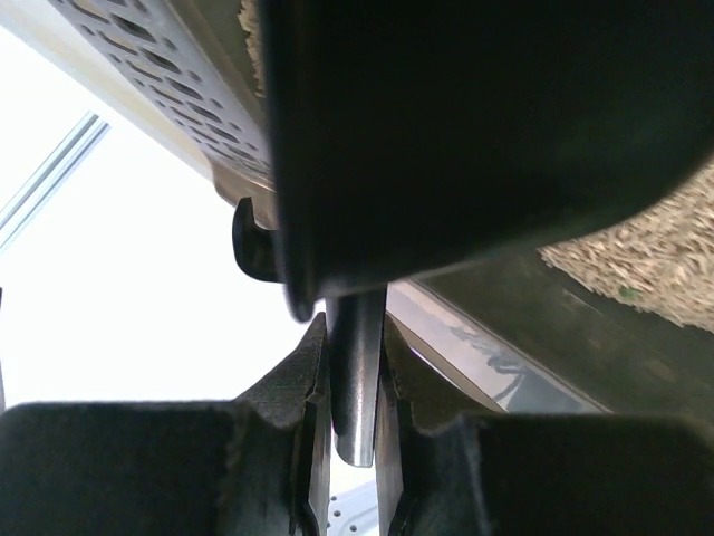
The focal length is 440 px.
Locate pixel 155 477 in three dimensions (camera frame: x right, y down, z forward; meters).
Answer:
(-0.015, 0.015, 0.031)

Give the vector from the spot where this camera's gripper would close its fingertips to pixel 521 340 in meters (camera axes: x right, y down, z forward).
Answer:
(0.065, 0.011, 0.022)

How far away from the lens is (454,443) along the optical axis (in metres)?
0.042

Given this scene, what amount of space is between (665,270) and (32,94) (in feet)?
2.625

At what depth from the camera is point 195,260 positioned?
772 mm

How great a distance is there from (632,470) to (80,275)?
885 mm

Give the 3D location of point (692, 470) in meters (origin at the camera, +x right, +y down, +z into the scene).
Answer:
(0.025, 0.015, 0.032)

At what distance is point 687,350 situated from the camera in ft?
0.509

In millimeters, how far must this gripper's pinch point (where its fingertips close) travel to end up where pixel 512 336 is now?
67

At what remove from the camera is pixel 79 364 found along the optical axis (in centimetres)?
74.2

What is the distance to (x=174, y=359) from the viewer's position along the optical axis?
2.476 feet

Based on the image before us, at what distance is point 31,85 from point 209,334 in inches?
17.88

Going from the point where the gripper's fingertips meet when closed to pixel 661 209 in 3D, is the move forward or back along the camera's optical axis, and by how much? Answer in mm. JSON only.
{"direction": "back", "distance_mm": 25}

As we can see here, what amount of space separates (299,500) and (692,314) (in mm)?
151

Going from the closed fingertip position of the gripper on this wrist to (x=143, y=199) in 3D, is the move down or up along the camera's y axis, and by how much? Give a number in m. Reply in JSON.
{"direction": "up", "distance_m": 0.139}

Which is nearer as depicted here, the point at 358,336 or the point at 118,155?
the point at 358,336

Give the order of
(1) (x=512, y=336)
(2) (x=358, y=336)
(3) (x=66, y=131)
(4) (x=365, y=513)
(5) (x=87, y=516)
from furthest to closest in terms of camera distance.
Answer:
(3) (x=66, y=131) > (4) (x=365, y=513) > (1) (x=512, y=336) > (2) (x=358, y=336) > (5) (x=87, y=516)

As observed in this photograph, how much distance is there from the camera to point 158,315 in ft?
2.491

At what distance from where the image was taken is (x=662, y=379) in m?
0.156

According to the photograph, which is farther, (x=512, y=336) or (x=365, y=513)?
(x=365, y=513)

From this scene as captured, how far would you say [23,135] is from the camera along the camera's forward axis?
0.663m

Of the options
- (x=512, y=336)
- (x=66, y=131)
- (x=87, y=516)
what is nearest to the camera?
(x=87, y=516)

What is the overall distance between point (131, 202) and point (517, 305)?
0.774 m

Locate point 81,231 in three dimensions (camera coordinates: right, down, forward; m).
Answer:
(-0.492, -0.064, 0.762)

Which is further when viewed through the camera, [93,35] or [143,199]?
[143,199]

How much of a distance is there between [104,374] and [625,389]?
80.7 cm

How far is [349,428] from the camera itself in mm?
115
